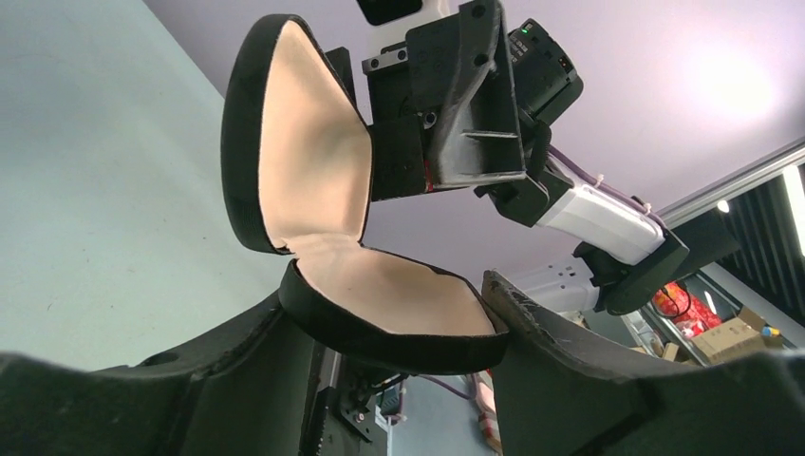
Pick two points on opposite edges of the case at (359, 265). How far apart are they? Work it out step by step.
Actual span ≈ 7.8 cm
Opposite edges: (232, 73), (430, 372)
Apparent span = √((430 - 232)² + (372 - 73)²) = 359 px
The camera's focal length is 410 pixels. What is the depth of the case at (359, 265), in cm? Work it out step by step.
Depth = focal length × actual span / apparent span = 410 × 7.8 / 359 = 8.9 cm
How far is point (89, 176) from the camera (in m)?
0.35
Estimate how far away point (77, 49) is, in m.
0.42
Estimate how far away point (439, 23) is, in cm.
23.8
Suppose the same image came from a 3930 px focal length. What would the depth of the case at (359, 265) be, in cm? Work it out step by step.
Depth = focal length × actual span / apparent span = 3930 × 7.8 / 359 = 85.4 cm
